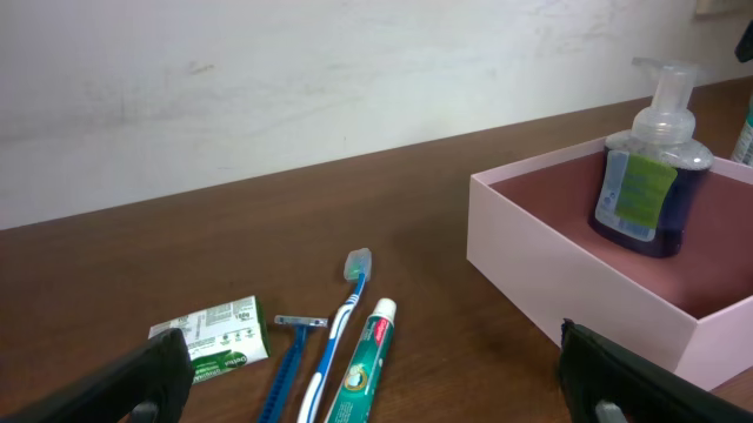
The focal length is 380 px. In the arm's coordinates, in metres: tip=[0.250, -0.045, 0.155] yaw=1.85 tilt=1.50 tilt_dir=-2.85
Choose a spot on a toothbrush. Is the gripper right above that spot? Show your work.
Toothbrush: pixel (359, 257)
Spot straight below the gripper: below the picture
Offset right in the picture ≈ -0.032 m
Offset up in the picture ≈ 0.239 m
Picture right, in the arm's axes = (cos(yaw), sin(yaw)) = (cos(1.85), sin(1.85)) = (-0.276, 0.961)
Picture up, in the arm's axes = (-sin(yaw), cos(yaw)) = (-0.961, -0.276)
Move = offset right × picture right + offset up × picture up = -0.032 × (-0.276, 0.961) + 0.239 × (-0.961, -0.276) = (-0.221, -0.097) m
New position = tip + move = (0.250, -0.045) + (-0.221, -0.097) = (0.029, -0.142) m
Distance to move = √((-0.221)² + (-0.097)²) = 0.241 m
Lined up (within 0.02 m)? 0.241 ≥ 0.02, so no
